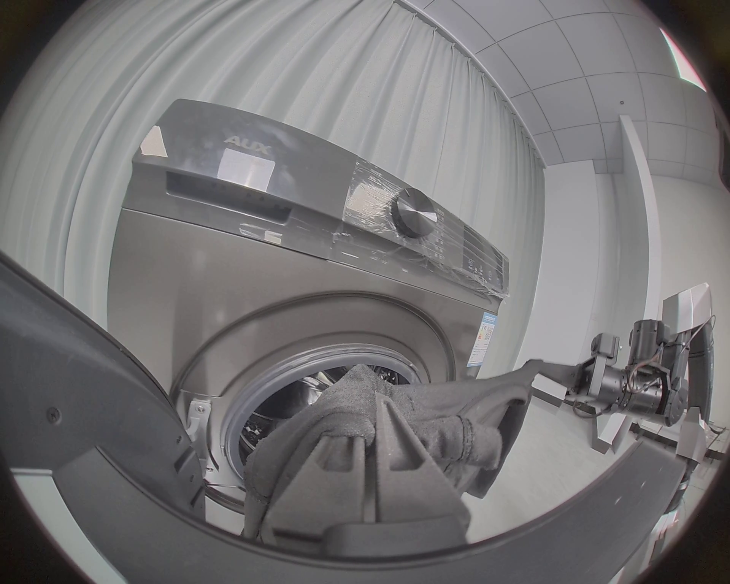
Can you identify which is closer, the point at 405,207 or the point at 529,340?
the point at 405,207

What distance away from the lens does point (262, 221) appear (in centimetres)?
15.6

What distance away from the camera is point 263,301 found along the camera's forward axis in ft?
0.556

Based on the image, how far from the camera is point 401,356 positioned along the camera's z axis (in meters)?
0.268

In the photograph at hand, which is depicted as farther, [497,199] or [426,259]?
[497,199]

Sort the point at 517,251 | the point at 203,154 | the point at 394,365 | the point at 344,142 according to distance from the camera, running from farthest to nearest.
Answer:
the point at 517,251
the point at 344,142
the point at 394,365
the point at 203,154

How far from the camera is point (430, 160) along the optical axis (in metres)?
0.886

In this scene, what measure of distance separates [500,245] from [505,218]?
0.246m

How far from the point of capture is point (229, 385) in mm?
174

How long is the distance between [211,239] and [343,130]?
32.08 inches

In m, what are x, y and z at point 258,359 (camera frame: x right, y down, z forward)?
(-0.110, 0.069, 0.185)

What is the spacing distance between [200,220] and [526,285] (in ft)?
7.860

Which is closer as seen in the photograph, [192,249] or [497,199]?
[192,249]

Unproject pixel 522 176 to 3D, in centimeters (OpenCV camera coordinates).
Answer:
(155.6, -114.0, 143.5)

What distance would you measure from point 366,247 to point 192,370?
0.222 metres

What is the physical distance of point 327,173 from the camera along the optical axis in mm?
171

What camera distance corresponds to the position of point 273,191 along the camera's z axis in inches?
5.77

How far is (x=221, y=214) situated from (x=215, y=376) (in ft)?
0.525

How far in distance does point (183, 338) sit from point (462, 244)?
359 mm

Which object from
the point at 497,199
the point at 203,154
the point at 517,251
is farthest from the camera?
the point at 517,251

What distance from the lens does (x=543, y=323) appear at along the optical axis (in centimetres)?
172.4

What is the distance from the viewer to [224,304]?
0.507 ft

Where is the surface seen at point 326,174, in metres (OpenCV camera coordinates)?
(-0.037, -0.113, 0.170)
